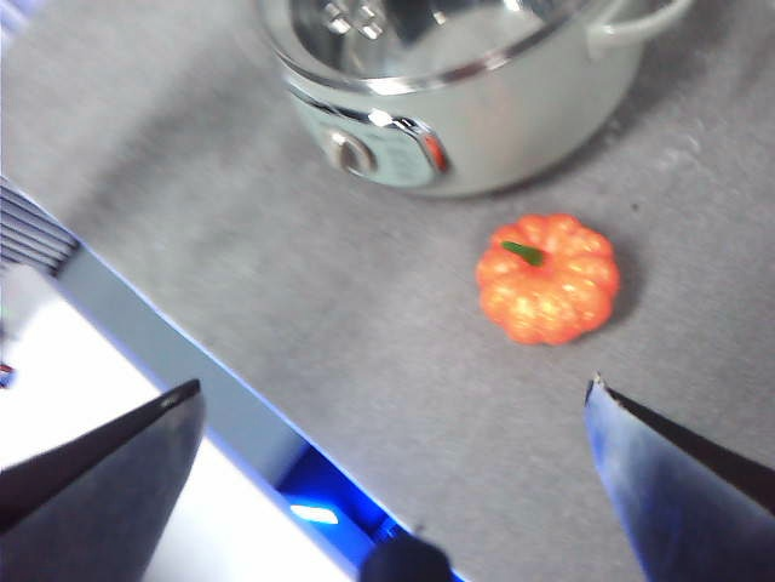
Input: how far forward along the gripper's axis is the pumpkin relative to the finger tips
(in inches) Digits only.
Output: 7.1
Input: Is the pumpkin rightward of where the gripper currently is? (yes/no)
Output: yes
